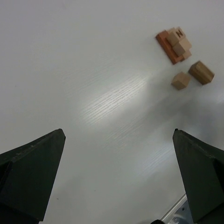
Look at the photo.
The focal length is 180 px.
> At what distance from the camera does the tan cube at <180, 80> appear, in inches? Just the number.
17.1
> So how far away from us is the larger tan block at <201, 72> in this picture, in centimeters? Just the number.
45.6
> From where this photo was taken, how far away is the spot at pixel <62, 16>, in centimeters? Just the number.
41.7
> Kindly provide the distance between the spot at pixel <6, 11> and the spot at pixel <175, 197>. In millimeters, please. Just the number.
538
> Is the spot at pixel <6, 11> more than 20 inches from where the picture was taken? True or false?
false
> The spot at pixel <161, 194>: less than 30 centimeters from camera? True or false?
false
